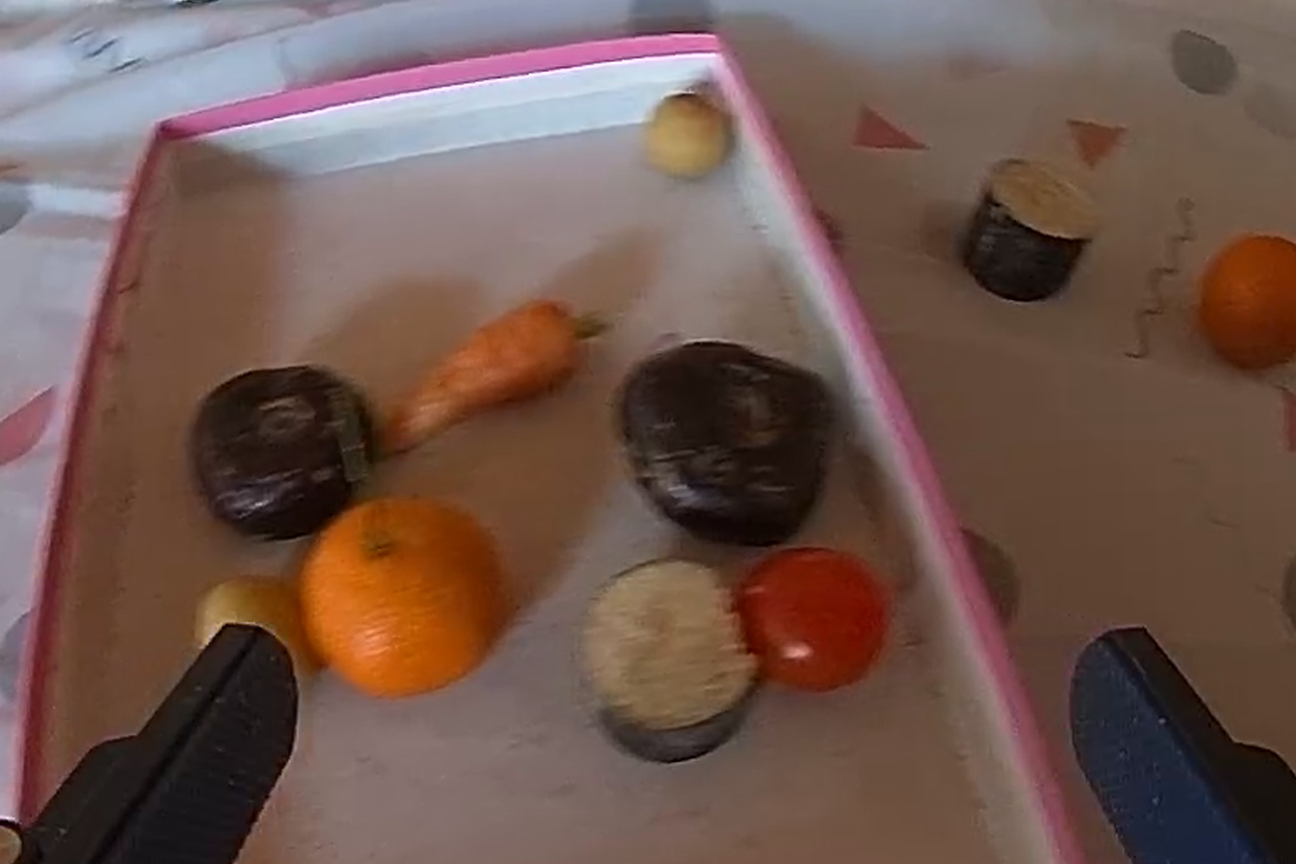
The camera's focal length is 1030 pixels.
- From the viewpoint of someone standing in front of the camera but facing toward the lens, on which side, right or left, does the carrot @ x=499, y=371 sit relative to the red tomato @ x=816, y=617?
A) left
B) right
- B
- Copying the photo's arrangement of the red tomato @ x=816, y=617 and the carrot @ x=499, y=371 onto a shelf, which side would the carrot @ x=499, y=371 occupy, right or left?
A) left
B) right
- A
